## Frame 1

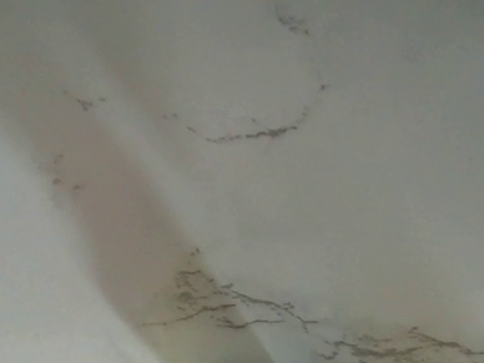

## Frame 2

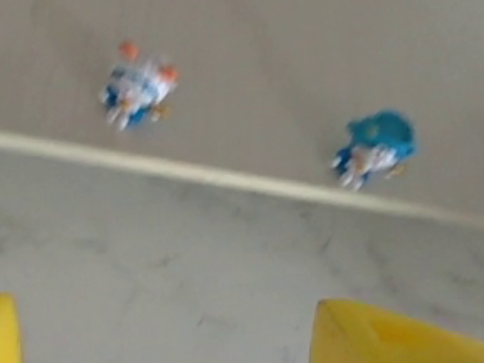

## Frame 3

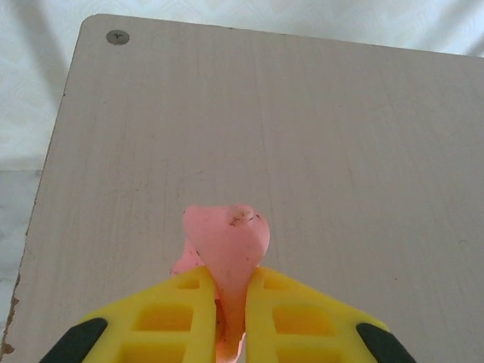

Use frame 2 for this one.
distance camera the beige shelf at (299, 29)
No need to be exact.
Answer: 42 cm
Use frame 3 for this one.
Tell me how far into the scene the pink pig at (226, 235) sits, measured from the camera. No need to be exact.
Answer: 9 cm
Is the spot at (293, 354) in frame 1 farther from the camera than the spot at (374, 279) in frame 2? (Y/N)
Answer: N
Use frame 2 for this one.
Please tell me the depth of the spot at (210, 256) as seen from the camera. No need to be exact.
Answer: 40 cm
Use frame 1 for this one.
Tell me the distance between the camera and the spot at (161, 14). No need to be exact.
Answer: 11 cm
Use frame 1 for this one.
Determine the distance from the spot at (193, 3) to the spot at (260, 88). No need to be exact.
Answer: 2 cm
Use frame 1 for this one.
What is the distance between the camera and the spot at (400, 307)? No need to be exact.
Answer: 11 cm
